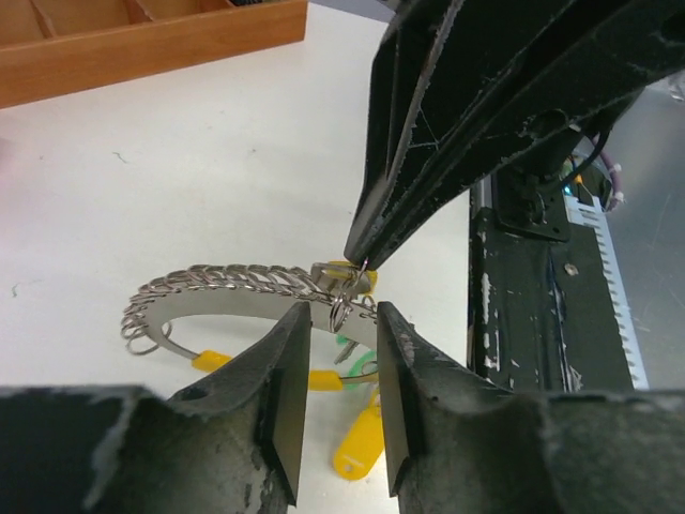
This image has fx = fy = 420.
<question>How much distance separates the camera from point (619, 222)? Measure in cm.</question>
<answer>Depth: 40.8 cm.</answer>
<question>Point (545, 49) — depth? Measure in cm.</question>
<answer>Somewhere near 8.8 cm.</answer>
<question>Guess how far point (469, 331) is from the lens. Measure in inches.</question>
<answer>Somewhere near 12.2 in.</answer>
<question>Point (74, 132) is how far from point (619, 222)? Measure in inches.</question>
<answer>It comes to 20.1 in.</answer>
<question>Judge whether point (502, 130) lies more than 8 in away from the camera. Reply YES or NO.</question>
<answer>NO</answer>
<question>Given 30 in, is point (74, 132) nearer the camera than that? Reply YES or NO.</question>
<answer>YES</answer>
